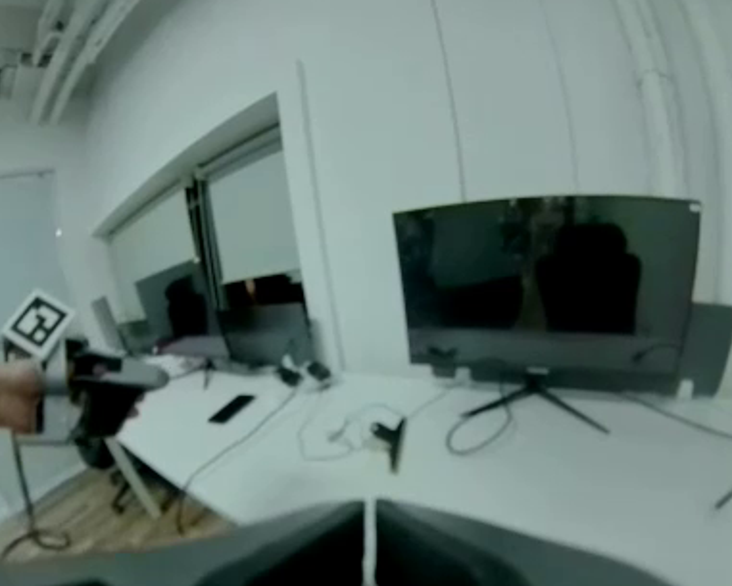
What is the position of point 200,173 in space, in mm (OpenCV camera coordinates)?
(-863, -664, 1433)

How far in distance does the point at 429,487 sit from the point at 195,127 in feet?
5.340

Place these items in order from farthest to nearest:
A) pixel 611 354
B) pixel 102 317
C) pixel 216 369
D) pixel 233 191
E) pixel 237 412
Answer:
pixel 102 317 > pixel 233 191 > pixel 216 369 > pixel 237 412 > pixel 611 354

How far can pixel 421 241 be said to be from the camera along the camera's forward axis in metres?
0.627

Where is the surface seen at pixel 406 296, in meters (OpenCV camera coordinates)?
(0.093, 0.007, 0.674)

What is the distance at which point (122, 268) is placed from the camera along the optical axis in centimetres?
203.7

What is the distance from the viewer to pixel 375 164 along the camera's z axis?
0.887m

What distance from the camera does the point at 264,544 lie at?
5.6 centimetres

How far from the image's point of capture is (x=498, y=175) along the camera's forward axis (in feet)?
2.452

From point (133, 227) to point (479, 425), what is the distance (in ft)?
8.106

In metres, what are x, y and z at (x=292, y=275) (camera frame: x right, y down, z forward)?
(-0.329, -0.084, 1.315)

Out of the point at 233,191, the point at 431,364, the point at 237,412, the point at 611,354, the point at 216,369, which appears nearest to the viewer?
the point at 611,354

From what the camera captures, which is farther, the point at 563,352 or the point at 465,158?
the point at 465,158

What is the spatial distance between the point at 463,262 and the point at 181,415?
3.051ft

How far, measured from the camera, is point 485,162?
757 mm

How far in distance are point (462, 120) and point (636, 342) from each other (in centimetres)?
70.1

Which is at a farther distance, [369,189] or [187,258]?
[187,258]

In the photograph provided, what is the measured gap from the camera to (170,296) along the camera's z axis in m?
1.032

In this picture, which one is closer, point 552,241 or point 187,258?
point 552,241

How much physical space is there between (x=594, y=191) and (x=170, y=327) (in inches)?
61.36

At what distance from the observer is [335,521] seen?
0.254 ft

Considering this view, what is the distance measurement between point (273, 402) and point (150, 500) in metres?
1.218

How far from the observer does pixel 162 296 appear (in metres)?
1.065
